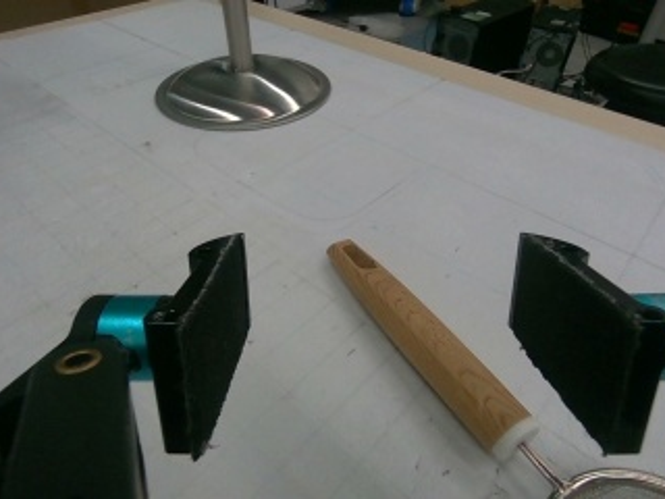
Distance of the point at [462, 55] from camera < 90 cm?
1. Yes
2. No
2

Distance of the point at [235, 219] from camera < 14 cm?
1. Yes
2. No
2

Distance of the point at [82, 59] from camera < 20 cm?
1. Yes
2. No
2

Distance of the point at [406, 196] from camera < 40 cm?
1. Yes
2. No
1

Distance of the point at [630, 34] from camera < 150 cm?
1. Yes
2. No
2

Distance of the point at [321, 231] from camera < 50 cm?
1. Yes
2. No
1

